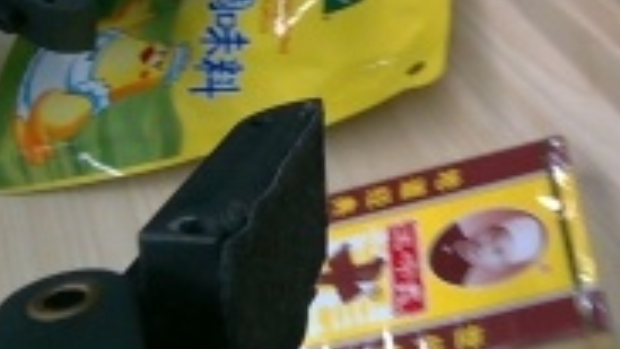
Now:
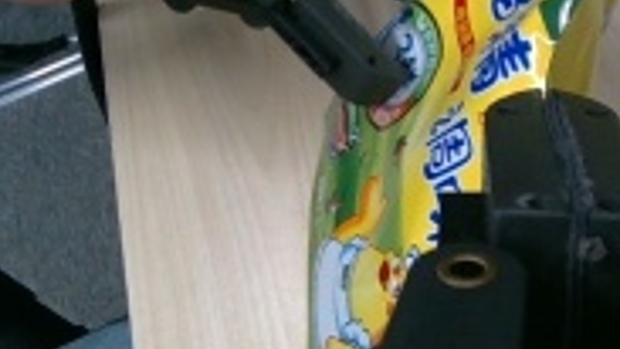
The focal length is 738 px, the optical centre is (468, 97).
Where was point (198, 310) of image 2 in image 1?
[9, 262]
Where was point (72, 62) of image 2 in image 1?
out of view
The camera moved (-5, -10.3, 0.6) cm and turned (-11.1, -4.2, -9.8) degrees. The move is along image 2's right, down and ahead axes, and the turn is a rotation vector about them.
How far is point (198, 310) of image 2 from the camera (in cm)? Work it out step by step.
In image 1: (9, 262)
Lens distortion: small
Without the rotation = (9, 262) rotated by (11.1, 4.2, 9.8) degrees = (78, 42)
Disparity in y = 42 - 310 = -268 px
Pixels from centre = 42 - 97 = -55 px
Depth = (focal length * move down - pixels from centre * move ahead) / disparity = (738 * (-10.3) - (-55) * 0.6) / (-268) = (-7601.4 - (-33)) / (-268) = -7568.4 / (-268) = 28.2 cm
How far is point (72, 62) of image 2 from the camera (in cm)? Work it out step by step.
In image 1: out of view, so can't triangulate
Depth: about 124.4 cm
